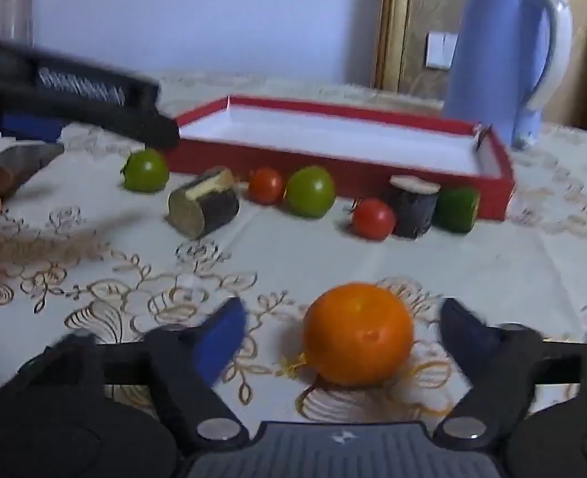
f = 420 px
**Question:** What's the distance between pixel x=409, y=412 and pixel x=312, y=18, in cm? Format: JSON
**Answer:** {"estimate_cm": 115.5}

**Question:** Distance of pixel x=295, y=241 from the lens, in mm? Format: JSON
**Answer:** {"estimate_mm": 263}

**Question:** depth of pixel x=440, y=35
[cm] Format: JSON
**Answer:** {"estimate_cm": 94.9}

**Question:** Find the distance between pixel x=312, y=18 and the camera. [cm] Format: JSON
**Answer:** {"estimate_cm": 107.4}

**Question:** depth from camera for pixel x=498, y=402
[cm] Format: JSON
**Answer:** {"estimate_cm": 6.1}

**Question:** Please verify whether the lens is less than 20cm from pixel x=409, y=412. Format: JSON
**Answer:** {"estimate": true}

